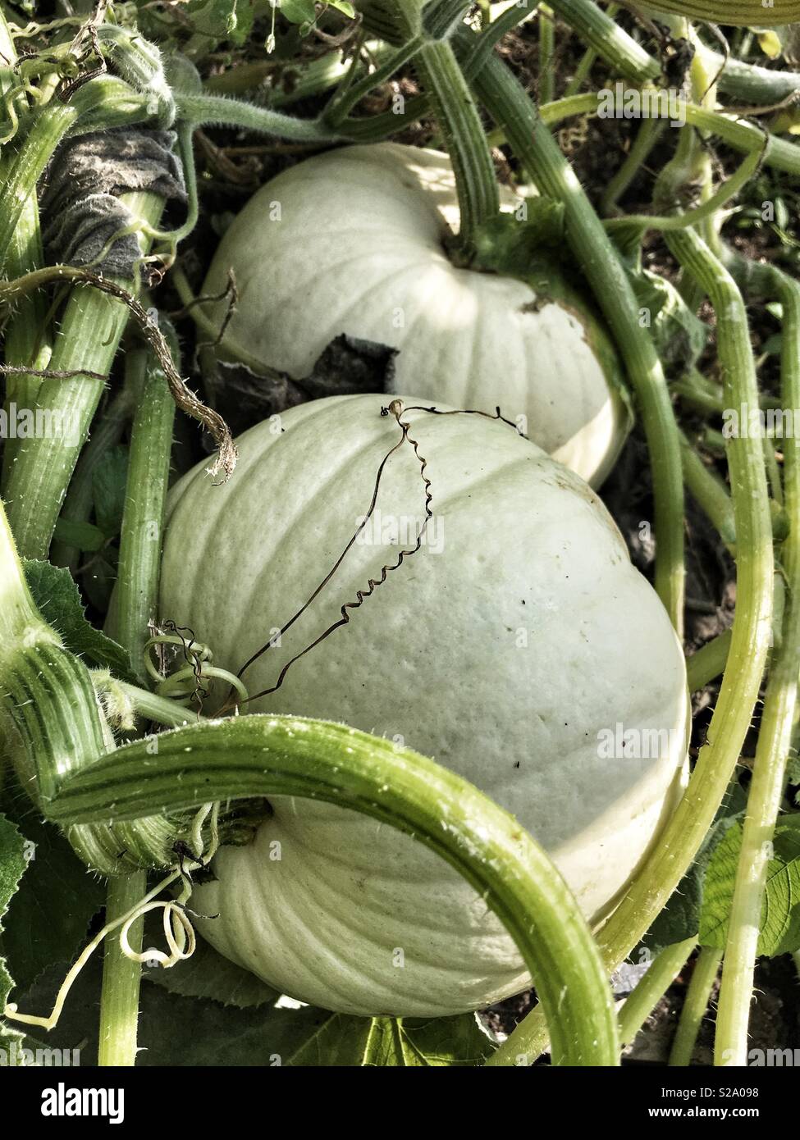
[INFO] the hairy vine stem at pixel 613,306 width (real) (metres): 0.019
[INFO] object length the dried brown tendril at pixel 385,569 (metres): 0.181
[INFO] closest to lens, the hairy vine stem at pixel 613,306 or the white pumpkin at pixel 426,678: white pumpkin
